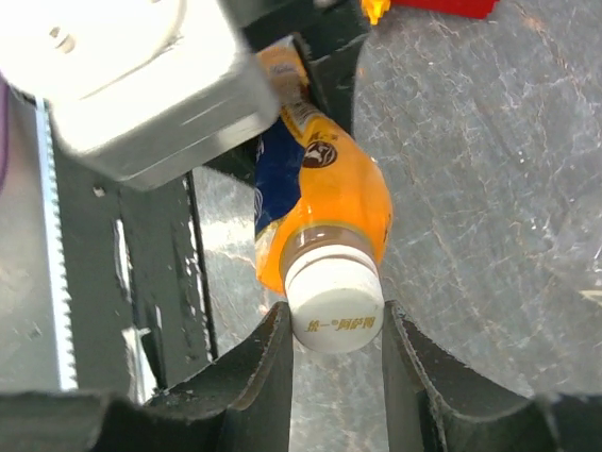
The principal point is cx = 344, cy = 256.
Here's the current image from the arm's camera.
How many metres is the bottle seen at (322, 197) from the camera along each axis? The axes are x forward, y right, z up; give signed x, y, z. 0.164, -0.008, 0.021
